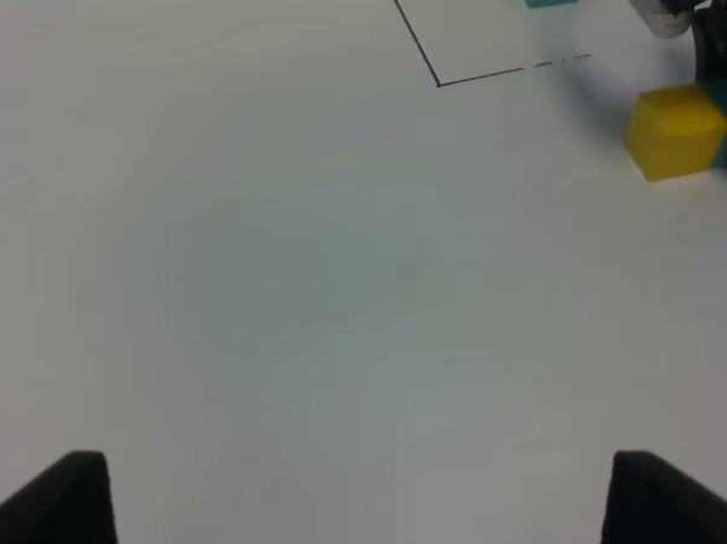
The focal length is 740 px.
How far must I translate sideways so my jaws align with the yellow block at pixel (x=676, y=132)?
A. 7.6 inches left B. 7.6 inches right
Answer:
B.
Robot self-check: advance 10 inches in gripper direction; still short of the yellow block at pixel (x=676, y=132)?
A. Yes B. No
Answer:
A.
